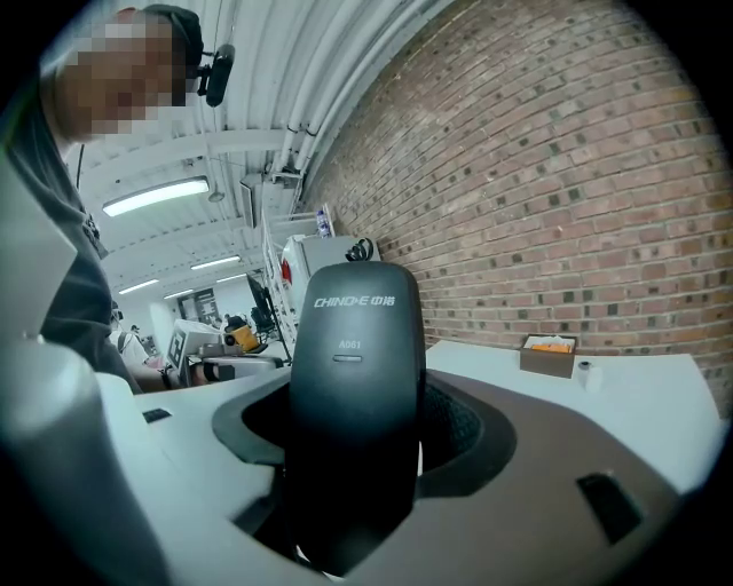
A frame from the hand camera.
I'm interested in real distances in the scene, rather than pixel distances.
(1) Based on this photo, what's the distance between point (x=499, y=218) and point (x=236, y=371)?
Solution: Somewhere around 89.6 cm.
(2) Can you see the telephone? Return a boolean.
Solution: true
